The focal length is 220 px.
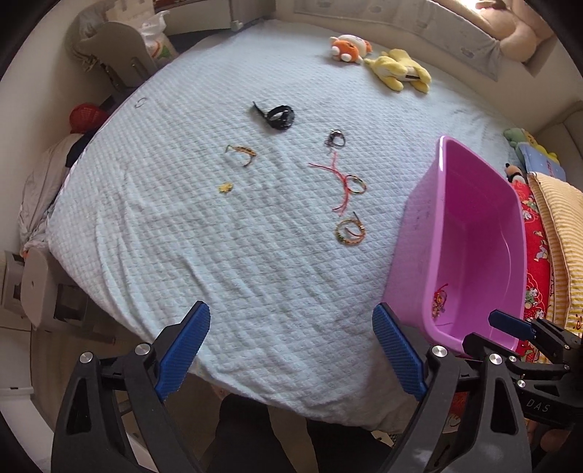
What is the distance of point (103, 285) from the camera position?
14.24 inches

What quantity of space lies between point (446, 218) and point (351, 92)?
0.469m

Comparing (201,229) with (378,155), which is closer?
(201,229)

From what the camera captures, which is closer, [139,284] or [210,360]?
[210,360]

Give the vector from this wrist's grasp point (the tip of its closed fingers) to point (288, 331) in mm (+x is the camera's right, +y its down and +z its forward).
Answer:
(-5, 118, 237)

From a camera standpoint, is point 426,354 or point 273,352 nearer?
point 426,354

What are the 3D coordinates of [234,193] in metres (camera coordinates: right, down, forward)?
(-0.117, -0.102, 0.439)

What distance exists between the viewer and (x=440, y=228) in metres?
0.240

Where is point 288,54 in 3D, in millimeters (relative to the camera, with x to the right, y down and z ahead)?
(-15, -720, 626)

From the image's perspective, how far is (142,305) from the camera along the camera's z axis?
1.167 feet

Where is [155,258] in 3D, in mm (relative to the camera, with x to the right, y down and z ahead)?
(-276, 29, 392)

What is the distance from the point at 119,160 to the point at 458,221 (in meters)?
0.928

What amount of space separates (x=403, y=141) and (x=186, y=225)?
58.3 centimetres

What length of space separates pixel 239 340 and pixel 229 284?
0.337ft

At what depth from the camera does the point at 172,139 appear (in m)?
0.484

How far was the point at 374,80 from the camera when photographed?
599mm

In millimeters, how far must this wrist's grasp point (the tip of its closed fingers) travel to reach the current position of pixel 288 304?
260

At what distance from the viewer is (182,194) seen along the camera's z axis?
0.438 meters

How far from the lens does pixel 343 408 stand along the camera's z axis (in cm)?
32.4

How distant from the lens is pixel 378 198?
453mm

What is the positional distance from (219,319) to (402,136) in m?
0.639

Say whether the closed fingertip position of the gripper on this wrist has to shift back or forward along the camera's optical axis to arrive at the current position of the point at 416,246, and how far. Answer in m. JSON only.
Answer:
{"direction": "forward", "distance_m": 0.176}

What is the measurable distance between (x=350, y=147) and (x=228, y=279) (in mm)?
404

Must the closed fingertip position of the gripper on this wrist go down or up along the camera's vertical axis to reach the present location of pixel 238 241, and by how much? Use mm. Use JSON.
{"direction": "up", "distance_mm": 40}

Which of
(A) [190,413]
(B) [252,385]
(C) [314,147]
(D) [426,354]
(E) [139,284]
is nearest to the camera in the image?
(D) [426,354]

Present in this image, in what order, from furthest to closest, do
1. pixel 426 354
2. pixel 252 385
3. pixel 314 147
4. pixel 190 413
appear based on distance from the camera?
pixel 190 413 → pixel 314 147 → pixel 252 385 → pixel 426 354

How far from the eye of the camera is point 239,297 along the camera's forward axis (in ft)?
1.250
